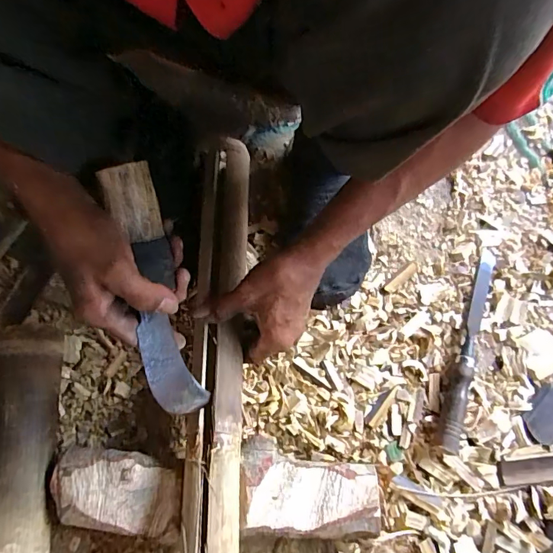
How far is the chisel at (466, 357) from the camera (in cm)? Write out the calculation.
Opposite edges: (485, 249), (445, 452)
Real span across the view ≈ 24.7 cm
Apparent span = √((485 - 445)² + (452 - 249)²) = 207 px
Focal length ≈ 440 px
Depth = focal length · real span / apparent span = 440 · 24.7 / 207 = 52.5 cm
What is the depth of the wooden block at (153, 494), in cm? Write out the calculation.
Opposite edges: (50, 482), (378, 488)
Real span across the view ≈ 34.7 cm
Apparent span = √((378 - 50)² + (488 - 482)²) = 328 px
Depth = focal length · real span / apparent span = 440 · 34.7 / 328 = 46.5 cm
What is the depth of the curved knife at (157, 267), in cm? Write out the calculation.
Opposite edges: (118, 165), (186, 414)
Real span across the view ≈ 22.6 cm
Apparent span = √((186 - 118)² + (414 - 165)²) = 258 px
Depth = focal length · real span / apparent span = 440 · 22.6 / 258 = 38.5 cm
